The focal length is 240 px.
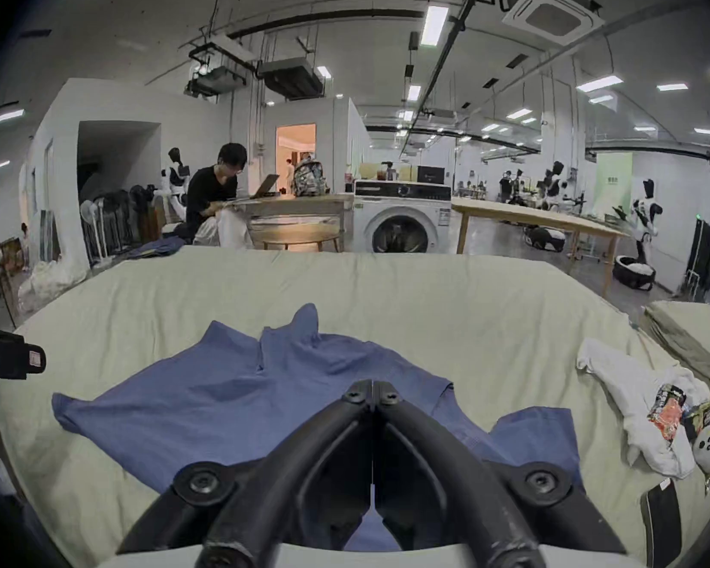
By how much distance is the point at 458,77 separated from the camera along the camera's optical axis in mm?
5753

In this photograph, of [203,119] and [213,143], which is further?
[213,143]

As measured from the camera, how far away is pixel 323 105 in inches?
202.69

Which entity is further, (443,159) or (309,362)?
(443,159)

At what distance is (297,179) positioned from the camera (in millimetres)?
1609

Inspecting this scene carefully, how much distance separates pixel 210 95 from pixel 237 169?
216.74 inches

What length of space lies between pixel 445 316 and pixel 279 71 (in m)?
5.78

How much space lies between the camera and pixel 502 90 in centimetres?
499.9

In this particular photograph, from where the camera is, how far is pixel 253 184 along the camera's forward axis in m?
5.60

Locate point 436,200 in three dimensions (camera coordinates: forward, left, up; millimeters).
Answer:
(1320, -475, 488)

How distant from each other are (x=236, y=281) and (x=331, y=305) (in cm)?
32.8

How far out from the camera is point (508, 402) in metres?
0.29

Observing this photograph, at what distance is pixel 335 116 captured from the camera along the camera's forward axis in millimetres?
5262

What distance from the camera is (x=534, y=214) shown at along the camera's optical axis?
1302 mm

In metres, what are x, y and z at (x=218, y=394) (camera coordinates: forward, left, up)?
(0.312, 0.208, -0.167)

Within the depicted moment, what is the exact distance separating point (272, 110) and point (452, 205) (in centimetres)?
639.9

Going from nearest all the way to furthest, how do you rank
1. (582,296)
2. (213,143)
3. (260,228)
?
(582,296)
(260,228)
(213,143)

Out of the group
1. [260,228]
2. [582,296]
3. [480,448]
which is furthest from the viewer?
[260,228]

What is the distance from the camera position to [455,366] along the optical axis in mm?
372

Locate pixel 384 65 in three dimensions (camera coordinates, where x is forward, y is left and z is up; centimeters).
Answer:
(571.6, -82.7, 701.6)

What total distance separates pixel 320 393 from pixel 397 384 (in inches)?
4.43

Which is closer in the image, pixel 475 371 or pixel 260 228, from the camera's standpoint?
pixel 475 371

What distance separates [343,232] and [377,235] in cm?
38.4
